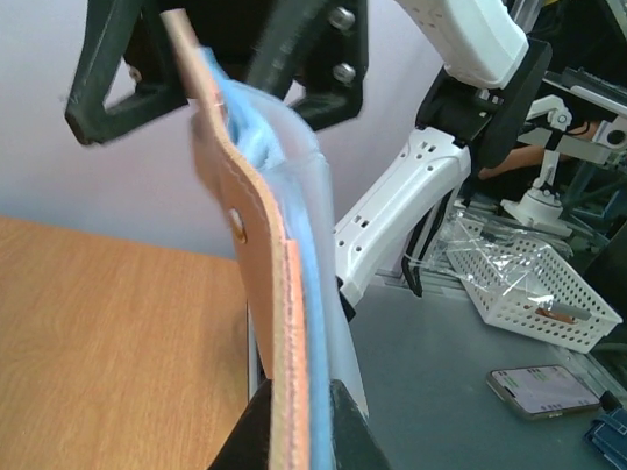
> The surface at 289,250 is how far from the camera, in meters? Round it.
0.09
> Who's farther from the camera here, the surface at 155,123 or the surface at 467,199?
surface at 467,199
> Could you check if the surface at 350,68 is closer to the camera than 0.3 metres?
Yes
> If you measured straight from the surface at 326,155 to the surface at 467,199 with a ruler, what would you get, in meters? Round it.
0.64
